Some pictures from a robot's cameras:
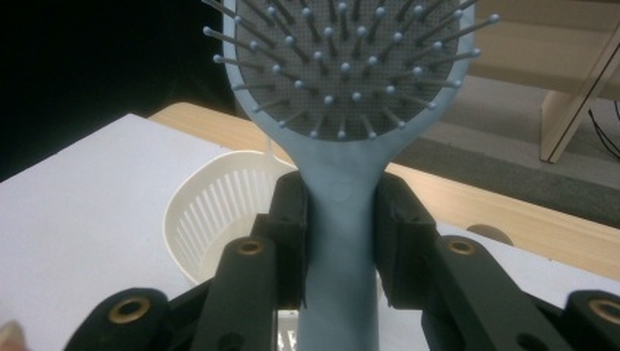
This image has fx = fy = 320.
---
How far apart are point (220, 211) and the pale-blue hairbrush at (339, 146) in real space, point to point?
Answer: about 21.7 cm
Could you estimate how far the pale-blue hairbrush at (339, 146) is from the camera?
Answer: about 8.7 cm
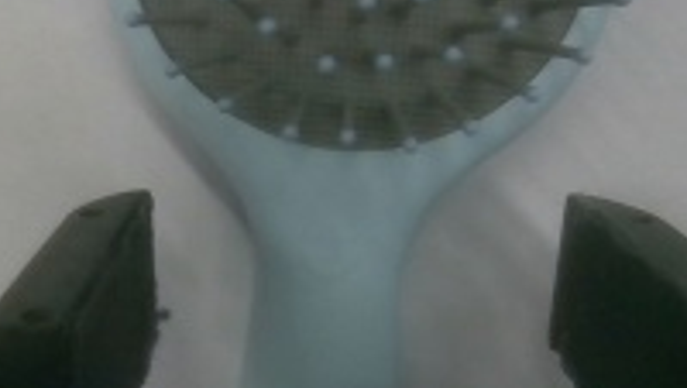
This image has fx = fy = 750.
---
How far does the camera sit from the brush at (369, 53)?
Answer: about 8.7 cm
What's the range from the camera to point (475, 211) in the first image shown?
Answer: about 37.5 cm
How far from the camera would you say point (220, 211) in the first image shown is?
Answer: about 28.2 cm
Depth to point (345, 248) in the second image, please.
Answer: about 9.0 cm
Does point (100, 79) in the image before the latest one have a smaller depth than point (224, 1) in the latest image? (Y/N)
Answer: N
